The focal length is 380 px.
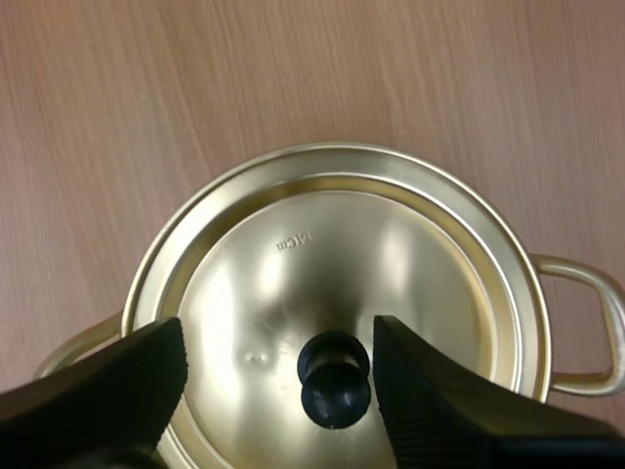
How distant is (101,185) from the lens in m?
0.22

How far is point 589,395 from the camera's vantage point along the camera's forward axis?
139 mm

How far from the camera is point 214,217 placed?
146 millimetres

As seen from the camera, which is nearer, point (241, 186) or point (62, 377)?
point (62, 377)

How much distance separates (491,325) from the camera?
154mm

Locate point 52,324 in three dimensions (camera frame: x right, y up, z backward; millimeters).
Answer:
(-158, -54, -223)

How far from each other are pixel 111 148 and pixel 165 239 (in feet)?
0.35

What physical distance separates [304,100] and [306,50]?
2.8cm

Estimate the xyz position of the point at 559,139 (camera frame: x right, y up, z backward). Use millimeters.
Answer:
(139, 55, -218)

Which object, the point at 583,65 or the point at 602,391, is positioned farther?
the point at 583,65

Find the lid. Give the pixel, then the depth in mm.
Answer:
(391, 254), 148 mm

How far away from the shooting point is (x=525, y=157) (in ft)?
0.72

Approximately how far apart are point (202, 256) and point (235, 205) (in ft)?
0.08

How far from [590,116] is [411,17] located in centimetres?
11.8

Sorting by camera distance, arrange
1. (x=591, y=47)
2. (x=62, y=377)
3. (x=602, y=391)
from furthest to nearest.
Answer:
(x=591, y=47), (x=602, y=391), (x=62, y=377)

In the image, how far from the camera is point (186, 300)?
14.8 centimetres

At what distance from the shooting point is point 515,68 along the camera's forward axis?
0.22 meters

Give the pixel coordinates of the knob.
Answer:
(334, 379)

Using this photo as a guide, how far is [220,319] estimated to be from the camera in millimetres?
145
